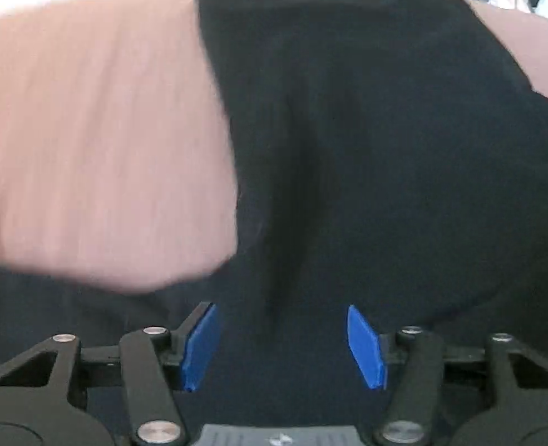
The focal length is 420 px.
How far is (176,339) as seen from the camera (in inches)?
4.53

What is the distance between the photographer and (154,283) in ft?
0.778

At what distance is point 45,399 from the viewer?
65 mm

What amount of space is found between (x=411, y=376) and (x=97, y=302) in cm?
20.0

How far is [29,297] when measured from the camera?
0.759 feet

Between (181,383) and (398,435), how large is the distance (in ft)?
0.207

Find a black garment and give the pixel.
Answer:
(384, 160)

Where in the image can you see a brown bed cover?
(50, 122)

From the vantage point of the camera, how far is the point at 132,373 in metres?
0.085

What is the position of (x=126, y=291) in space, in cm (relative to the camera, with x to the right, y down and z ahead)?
(-8.8, 4.0, 23.4)

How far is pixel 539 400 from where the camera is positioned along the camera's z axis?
2.43 inches

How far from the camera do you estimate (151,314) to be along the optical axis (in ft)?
0.731

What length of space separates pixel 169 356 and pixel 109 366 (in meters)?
0.017

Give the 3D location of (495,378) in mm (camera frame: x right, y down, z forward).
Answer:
(47, 33, 75)

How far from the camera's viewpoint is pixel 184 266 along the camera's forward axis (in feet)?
0.795
